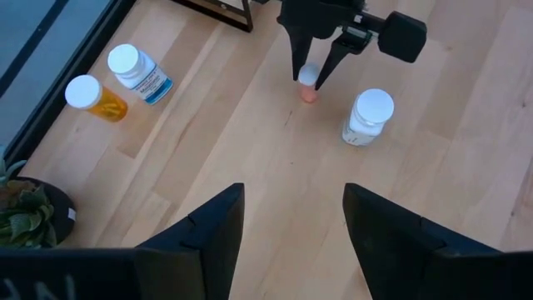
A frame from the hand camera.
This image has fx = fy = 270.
> Along the gripper's pointing direction, how far is the fingertip plane from the white-capped bottle at column 372, row 109?
18.7 centimeters
> Need the left-right offset of the white-capped bottle at column 372, row 109 wrt the fingertips.
right 9.9 centimeters
> Determine the left-right offset of the small pinkish bottle at column 310, row 71 from the fingertips.
right 3.9 centimeters
> In the image from the wrist camera, what shift lines the gripper up on the white cap at column 84, row 87?
left 24.3 centimeters, up 1.7 centimeters
